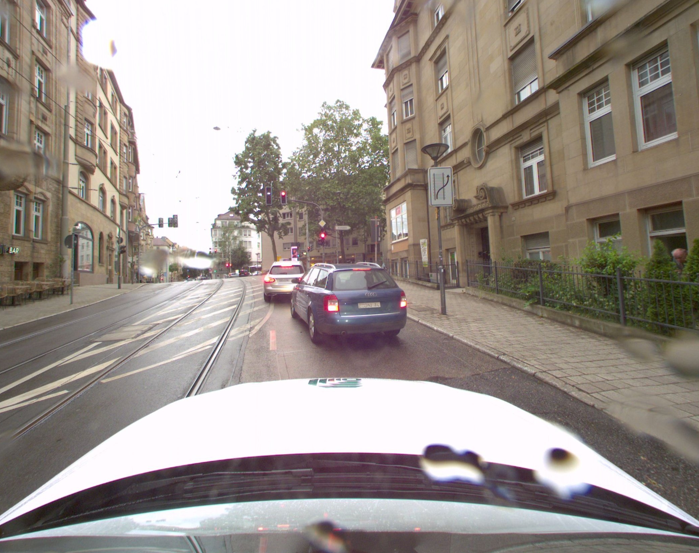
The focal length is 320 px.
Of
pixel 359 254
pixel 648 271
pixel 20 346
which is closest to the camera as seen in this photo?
pixel 648 271

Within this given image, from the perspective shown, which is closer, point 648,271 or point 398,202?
point 648,271

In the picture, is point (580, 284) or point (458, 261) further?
point (458, 261)

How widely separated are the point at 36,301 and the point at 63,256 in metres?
4.55

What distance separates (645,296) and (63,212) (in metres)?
23.7

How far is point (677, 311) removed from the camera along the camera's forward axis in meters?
5.13

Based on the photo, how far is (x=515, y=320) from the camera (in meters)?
7.46

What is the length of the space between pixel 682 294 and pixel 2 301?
21.0 metres

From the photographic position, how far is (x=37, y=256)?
49.6 ft

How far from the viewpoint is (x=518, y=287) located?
919cm

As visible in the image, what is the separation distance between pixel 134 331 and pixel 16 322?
5275mm

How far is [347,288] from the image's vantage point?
5.61 m

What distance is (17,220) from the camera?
1436 cm

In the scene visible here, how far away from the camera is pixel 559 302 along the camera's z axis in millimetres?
7637

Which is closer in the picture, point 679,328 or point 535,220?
point 679,328

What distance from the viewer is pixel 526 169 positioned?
11855mm

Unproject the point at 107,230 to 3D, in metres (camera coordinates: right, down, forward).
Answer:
(-20.51, -3.82, 26.01)

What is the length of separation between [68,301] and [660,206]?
67.4ft

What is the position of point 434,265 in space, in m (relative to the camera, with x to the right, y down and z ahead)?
(4.51, -0.59, 17.75)

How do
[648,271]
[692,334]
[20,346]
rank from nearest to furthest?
[692,334]
[648,271]
[20,346]

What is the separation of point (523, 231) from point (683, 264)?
6651 millimetres

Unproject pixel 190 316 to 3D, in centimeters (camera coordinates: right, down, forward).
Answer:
(-448, 111, 896)

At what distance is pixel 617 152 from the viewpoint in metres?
7.51
